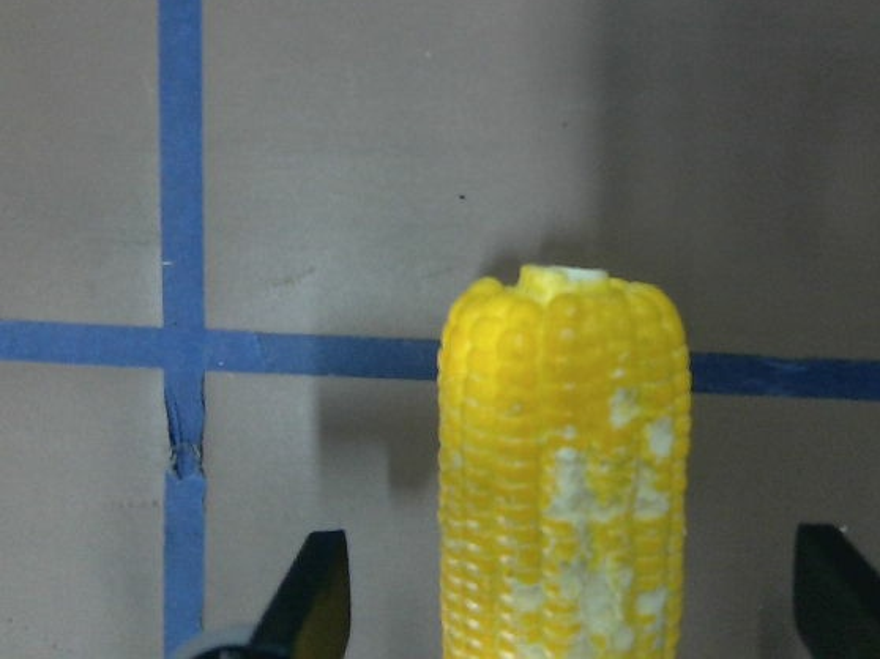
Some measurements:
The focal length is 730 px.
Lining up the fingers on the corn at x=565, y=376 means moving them 0.002 m to the left and 0.044 m up.
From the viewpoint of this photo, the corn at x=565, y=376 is 0.130 m away.
